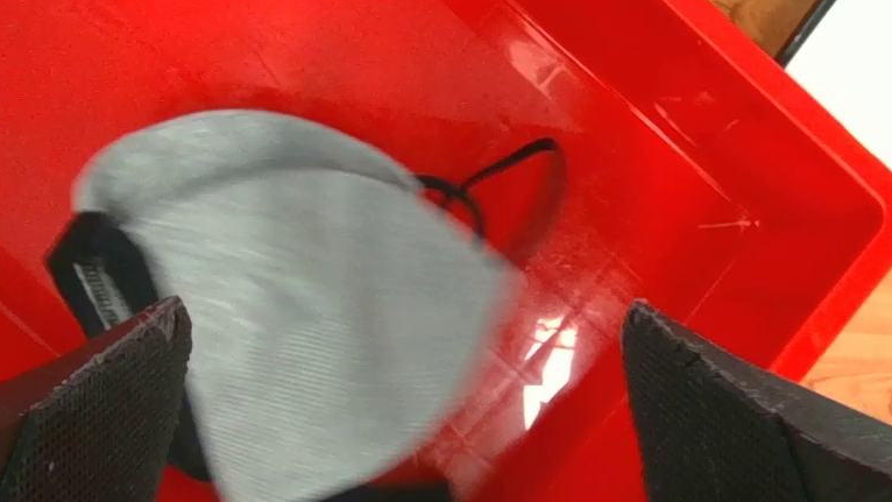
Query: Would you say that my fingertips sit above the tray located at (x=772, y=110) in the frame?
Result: No.
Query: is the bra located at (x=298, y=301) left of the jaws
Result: Yes.
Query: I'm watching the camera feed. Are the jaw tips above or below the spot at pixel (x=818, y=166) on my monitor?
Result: Below.
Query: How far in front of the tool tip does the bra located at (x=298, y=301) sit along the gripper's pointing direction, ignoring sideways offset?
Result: Approximately 79 mm.
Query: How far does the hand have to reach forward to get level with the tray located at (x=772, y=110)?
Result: Approximately 135 mm.
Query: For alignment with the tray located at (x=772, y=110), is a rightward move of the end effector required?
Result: Yes.
